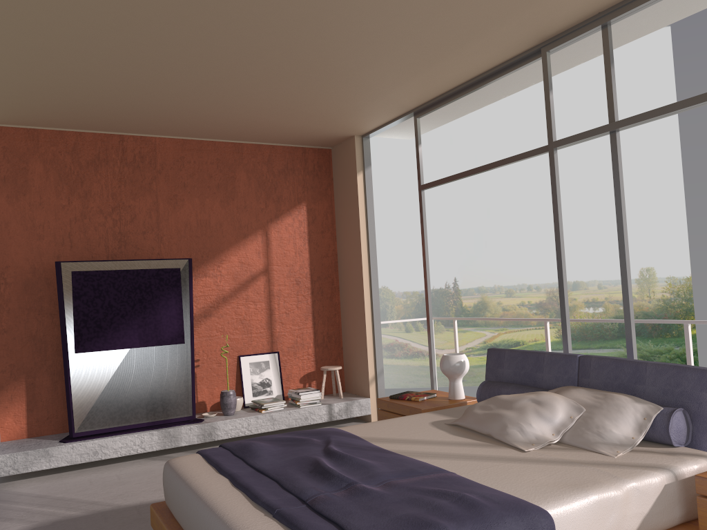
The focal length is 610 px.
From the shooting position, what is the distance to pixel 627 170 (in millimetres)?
22179

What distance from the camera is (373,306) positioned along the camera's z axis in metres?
6.70

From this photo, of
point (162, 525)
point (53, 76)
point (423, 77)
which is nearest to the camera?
point (162, 525)

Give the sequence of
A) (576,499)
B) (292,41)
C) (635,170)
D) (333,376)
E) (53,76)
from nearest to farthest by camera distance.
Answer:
1. (576,499)
2. (292,41)
3. (53,76)
4. (333,376)
5. (635,170)

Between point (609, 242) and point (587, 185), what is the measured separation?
223 cm

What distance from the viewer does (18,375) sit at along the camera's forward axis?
5.57m

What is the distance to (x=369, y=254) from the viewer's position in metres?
6.73

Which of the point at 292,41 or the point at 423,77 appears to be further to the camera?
the point at 423,77

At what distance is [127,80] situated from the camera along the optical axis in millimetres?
4728

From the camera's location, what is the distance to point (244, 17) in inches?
149

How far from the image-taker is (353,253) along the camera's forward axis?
6.87m

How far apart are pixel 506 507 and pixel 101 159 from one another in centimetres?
522

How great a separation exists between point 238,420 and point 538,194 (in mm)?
19069

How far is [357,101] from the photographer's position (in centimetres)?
557

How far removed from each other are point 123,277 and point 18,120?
1.70 m

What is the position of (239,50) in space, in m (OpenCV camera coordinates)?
(-0.80, -1.50, 4.29)

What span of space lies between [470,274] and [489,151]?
15.4ft

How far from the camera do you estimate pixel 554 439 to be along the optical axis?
317cm

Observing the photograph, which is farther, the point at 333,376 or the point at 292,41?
the point at 333,376

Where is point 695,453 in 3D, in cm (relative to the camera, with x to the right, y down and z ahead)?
(161, 89, 289)

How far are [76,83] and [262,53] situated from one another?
60.4 inches

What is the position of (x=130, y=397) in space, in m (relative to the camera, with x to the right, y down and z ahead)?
(-2.03, 1.20, 5.57)

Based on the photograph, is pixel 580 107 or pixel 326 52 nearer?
pixel 326 52
